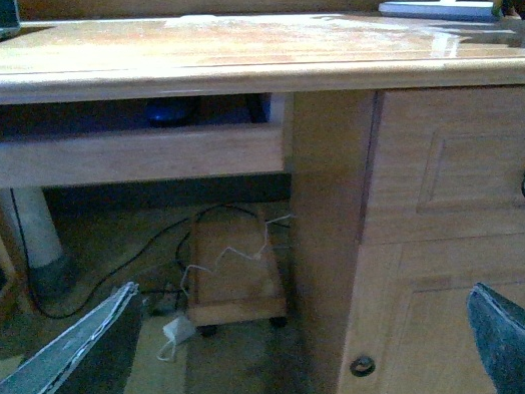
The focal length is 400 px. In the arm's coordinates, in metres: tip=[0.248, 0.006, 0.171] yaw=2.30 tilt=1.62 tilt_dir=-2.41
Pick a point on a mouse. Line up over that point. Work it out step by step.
Mouse: pixel (168, 111)
Where the gripper would land: (299, 327)
Error right in the picture ~ -0.108 m
Error up in the picture ~ 0.311 m
Picture right, in the arm's axes = (cos(yaw), sin(yaw)) = (cos(2.30), sin(2.30)) = (-0.666, 0.746)
Picture up, in the arm's axes = (-sin(yaw), cos(yaw)) = (-0.746, -0.666)
Move = error right * picture right + error up * picture up = -0.108 * (-0.666, 0.746) + 0.311 * (-0.746, -0.666) = (-0.160, -0.288) m
Target = tip + move = (0.248, 0.006) + (-0.160, -0.288) = (0.088, -0.282) m
Length of the move = sqrt((-0.160)**2 + (-0.288)**2) = 0.329 m
Lined up to begin with (within 0.02 m)? 0.329 >= 0.02, so no
